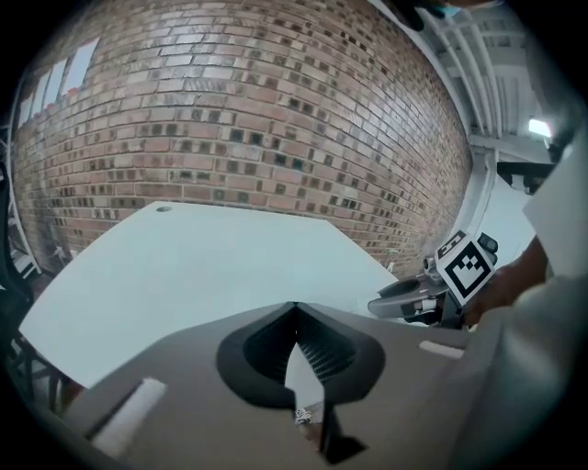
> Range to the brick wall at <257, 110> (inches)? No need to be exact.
The depth is 16in.
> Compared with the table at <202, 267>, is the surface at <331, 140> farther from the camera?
yes
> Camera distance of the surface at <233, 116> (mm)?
About 400mm from the camera.
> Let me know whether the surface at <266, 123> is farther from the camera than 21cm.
yes
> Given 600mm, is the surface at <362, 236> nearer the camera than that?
no
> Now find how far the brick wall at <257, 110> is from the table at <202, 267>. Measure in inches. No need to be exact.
Approximately 22in.
